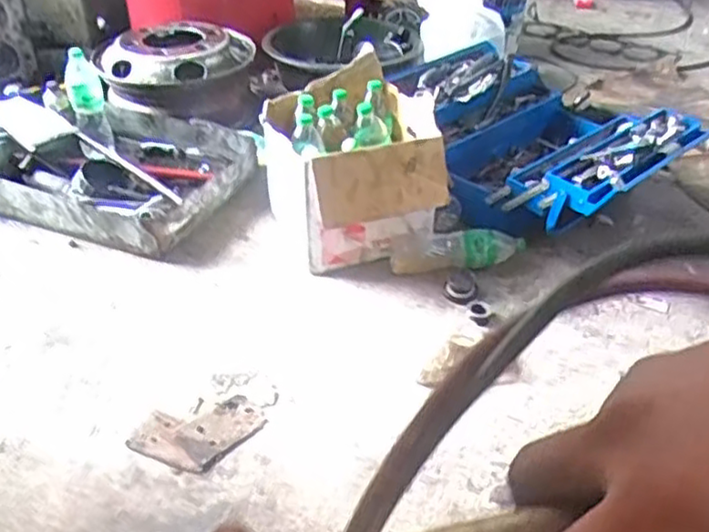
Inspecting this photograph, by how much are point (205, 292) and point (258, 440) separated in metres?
0.359

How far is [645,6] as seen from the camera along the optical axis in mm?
2224

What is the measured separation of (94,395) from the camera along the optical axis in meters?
1.117

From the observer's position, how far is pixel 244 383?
1.138 metres

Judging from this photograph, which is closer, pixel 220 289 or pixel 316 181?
pixel 316 181

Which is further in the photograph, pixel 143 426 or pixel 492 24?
pixel 492 24

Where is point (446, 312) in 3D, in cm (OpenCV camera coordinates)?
(16.4, 8.3, 125.7)

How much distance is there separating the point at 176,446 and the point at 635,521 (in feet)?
3.007

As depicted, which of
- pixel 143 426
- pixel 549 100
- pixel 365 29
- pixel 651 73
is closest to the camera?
pixel 143 426

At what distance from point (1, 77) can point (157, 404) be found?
45.81 inches

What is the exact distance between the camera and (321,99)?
4.425 feet

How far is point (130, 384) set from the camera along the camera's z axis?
112.8 cm

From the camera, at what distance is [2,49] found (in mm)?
1791

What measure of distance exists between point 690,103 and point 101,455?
1.778 meters

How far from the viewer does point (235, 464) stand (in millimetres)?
1015

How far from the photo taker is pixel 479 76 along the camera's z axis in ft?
4.872

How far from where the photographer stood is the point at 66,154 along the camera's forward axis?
1.584m

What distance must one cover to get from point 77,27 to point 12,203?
0.923m

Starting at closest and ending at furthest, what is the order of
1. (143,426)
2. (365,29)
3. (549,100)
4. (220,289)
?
1. (143,426)
2. (220,289)
3. (549,100)
4. (365,29)

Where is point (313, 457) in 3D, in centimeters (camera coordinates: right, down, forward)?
(-5.9, 27.9, 103.2)

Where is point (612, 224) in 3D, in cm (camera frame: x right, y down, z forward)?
(52.8, -8.5, 145.4)

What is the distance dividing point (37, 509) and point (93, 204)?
61.0 cm

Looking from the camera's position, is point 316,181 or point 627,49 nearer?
point 316,181
